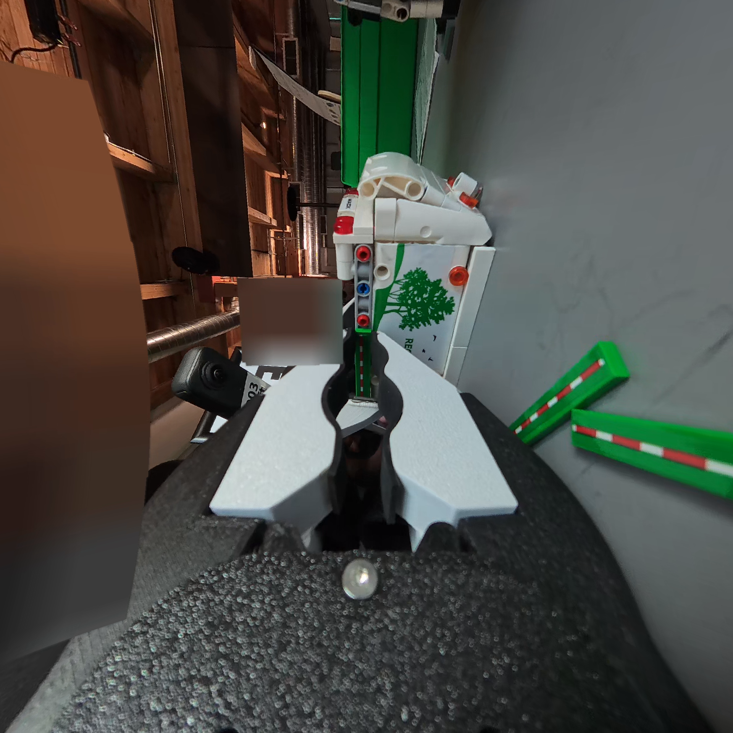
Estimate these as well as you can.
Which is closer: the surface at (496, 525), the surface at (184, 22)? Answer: surface at (496, 525)
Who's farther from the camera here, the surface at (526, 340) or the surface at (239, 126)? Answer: surface at (239, 126)
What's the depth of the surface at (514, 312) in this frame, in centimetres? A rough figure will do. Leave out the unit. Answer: 10
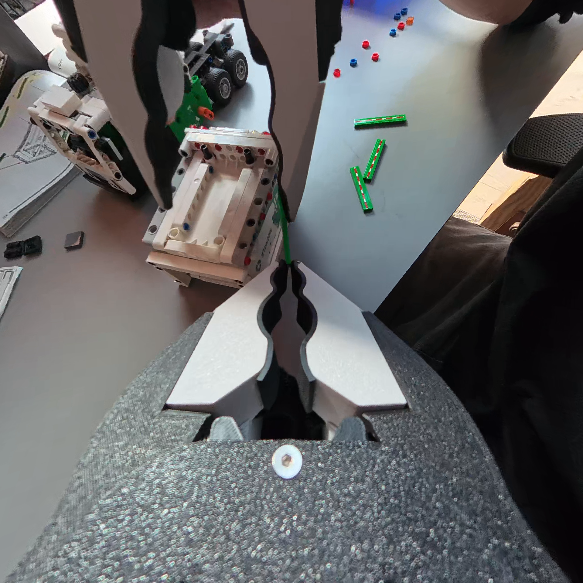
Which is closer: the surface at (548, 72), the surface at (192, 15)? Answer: surface at (192, 15)
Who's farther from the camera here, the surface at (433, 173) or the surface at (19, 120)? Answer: surface at (19, 120)
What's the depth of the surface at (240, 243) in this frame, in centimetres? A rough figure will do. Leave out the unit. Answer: 15
